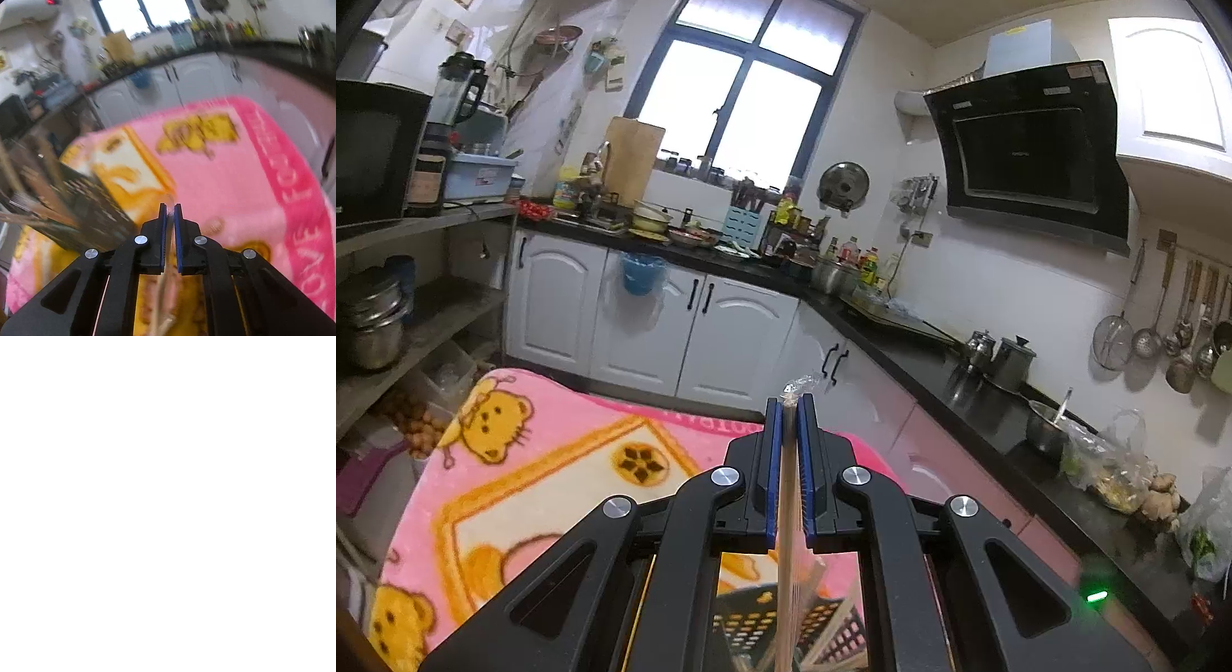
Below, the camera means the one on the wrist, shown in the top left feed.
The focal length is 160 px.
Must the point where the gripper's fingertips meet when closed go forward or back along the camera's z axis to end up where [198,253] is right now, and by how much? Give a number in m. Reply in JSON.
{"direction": "back", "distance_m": 0.059}

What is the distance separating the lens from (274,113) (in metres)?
0.435

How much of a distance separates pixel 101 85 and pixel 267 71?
1.357 meters

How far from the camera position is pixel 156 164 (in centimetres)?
35.6

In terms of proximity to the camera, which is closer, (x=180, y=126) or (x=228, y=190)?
(x=228, y=190)

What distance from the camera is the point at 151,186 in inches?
12.21

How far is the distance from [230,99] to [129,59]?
150.8cm

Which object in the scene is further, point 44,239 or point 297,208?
point 44,239

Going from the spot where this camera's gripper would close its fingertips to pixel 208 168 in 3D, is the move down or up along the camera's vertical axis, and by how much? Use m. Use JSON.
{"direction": "up", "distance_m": 0.036}

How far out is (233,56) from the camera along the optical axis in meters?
0.658

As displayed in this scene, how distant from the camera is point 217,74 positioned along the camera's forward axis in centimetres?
108.5

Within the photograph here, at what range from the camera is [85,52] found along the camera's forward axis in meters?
1.329

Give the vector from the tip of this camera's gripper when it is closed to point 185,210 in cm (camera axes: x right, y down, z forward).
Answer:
(2.6, 3.0, 11.8)

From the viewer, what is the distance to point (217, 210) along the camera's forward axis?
227 mm

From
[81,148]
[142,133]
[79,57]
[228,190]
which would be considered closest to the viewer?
[228,190]

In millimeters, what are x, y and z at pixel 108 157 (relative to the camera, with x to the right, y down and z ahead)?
(-180, -31, 456)

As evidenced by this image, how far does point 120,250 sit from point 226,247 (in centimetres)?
15.6

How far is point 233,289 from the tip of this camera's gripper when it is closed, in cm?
9.0

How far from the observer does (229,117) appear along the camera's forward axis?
1.363 ft

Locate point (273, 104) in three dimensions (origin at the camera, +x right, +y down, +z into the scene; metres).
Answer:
(0.359, -0.219, 0.421)

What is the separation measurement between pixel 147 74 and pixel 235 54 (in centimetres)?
74.8

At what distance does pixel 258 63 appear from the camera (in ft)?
1.374

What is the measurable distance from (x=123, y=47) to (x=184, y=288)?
2019 mm

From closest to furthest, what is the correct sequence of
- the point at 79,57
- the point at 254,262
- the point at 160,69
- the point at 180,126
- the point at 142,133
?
1. the point at 254,262
2. the point at 180,126
3. the point at 142,133
4. the point at 160,69
5. the point at 79,57

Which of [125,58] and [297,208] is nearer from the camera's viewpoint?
[297,208]

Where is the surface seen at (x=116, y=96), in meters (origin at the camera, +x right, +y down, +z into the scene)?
(-0.481, -0.658, 1.314)

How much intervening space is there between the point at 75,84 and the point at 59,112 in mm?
362
